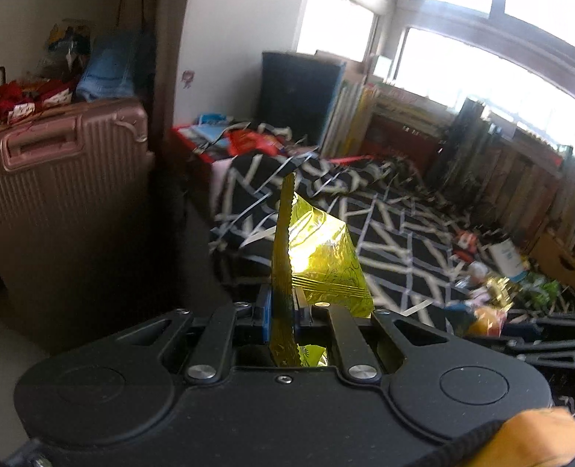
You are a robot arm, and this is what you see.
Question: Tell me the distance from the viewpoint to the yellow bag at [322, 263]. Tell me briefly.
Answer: Maybe 17.6 centimetres.

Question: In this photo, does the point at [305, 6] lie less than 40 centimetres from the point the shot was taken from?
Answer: Nope.

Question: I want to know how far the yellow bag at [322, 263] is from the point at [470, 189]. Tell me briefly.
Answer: Close to 66.4 centimetres.

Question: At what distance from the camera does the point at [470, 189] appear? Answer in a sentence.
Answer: It's 62.0 centimetres away.

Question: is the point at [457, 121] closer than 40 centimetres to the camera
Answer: Nope.

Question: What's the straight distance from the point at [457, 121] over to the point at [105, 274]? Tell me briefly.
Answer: Looks like 101.1 centimetres.

